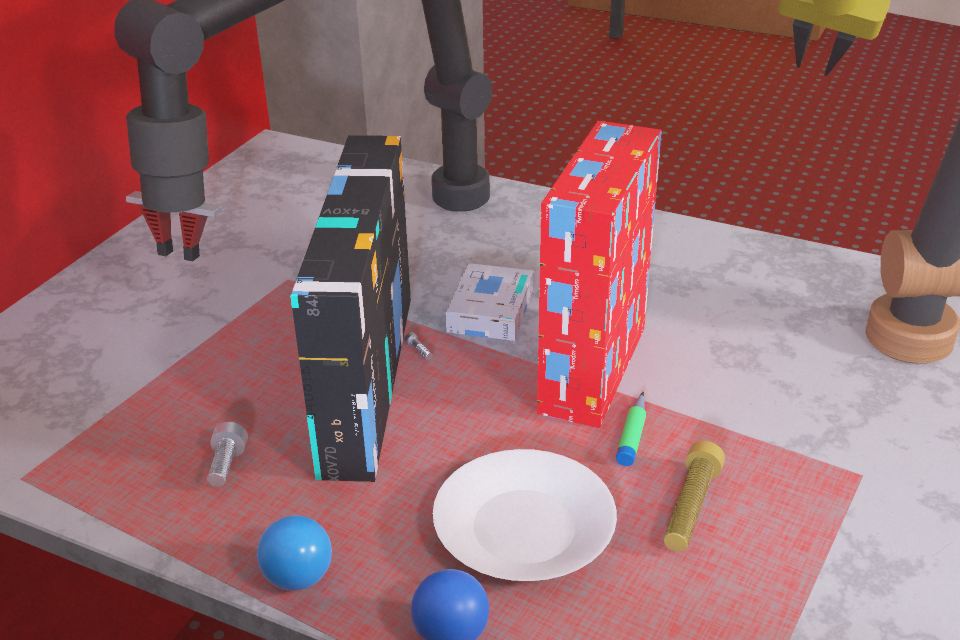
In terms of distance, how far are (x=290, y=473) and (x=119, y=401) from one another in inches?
8.07

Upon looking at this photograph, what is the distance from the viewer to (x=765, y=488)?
0.936 meters

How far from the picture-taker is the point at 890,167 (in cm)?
281.7

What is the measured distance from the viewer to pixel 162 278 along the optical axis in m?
1.222

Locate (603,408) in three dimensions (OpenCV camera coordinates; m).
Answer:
(0.112, 0.080, 1.000)

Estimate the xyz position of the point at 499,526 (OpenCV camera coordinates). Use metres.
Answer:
(0.016, 0.169, 0.898)

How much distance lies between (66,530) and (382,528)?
261mm

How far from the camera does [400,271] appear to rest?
3.568 feet

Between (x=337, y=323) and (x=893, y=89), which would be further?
(x=893, y=89)

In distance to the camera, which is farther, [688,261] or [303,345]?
[688,261]

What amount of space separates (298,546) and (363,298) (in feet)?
0.645

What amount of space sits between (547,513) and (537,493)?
0.025 m

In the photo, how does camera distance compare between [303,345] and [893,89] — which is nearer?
[303,345]

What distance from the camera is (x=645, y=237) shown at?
103.0 cm

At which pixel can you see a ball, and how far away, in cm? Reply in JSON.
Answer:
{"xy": [450, 606], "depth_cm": 77.1}

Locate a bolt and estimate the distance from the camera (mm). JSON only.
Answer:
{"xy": [225, 450], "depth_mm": 953}

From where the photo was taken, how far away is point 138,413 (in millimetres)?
1030

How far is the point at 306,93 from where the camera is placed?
85.57 inches

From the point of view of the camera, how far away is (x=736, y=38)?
3568mm
